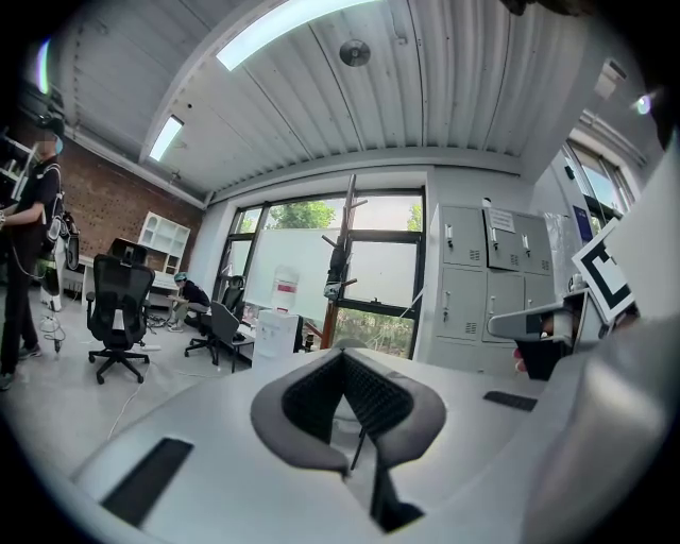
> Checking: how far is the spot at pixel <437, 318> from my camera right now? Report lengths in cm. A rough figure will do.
85
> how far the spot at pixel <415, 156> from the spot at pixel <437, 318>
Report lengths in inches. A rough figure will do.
66
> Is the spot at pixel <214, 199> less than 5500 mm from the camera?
Yes.
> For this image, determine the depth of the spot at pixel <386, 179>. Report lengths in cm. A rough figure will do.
175
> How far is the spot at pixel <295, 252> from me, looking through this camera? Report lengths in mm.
2216
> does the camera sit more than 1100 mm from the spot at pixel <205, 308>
Yes.
